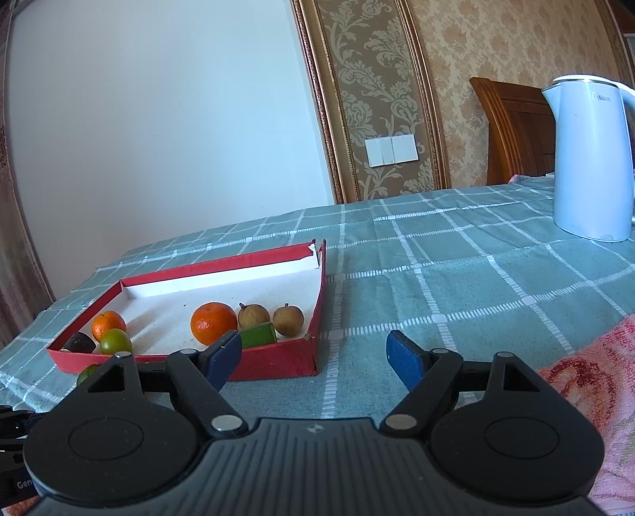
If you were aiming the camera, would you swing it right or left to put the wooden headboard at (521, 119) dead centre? right
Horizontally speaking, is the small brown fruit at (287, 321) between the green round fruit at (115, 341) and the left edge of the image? no
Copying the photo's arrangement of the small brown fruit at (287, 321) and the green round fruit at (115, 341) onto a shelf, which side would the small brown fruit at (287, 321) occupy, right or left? right
